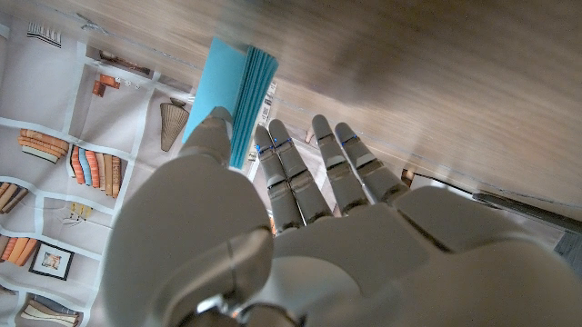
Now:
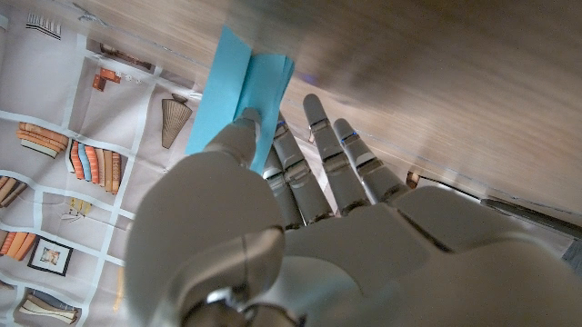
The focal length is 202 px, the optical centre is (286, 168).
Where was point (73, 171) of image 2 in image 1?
[73, 175]
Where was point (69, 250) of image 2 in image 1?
[70, 254]
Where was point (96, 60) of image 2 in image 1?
[96, 66]
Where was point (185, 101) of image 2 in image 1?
[184, 104]
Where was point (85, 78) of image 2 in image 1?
[85, 84]
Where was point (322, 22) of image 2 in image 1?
[303, 28]
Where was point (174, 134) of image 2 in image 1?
[173, 137]
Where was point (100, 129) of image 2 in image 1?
[100, 134]
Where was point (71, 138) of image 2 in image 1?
[72, 143]
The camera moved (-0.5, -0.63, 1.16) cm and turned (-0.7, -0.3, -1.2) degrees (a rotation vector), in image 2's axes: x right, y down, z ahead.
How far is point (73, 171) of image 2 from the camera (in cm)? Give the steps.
Same point in image 1: (73, 175)
Lens distortion: small
Without the rotation = (73, 175) rotated by (0.7, 0.3, 1.2) degrees = (75, 168)
Parallax in y = 168 - 171 = -3 px, too small to triangulate
Depth: about 54.6 cm
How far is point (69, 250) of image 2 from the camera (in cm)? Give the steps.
Same point in image 1: (70, 254)
Lens distortion: small, but non-square pixels can throw off triangulation
Depth: about 58.5 cm
